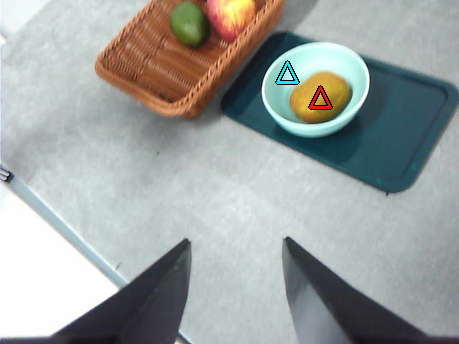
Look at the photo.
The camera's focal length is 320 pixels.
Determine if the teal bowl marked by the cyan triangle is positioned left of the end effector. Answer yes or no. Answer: No.
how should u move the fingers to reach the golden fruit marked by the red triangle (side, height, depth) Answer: 9.9 cm right, 1.6 cm up and 27.6 cm forward.
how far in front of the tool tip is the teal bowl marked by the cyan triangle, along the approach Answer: 32.7 cm.
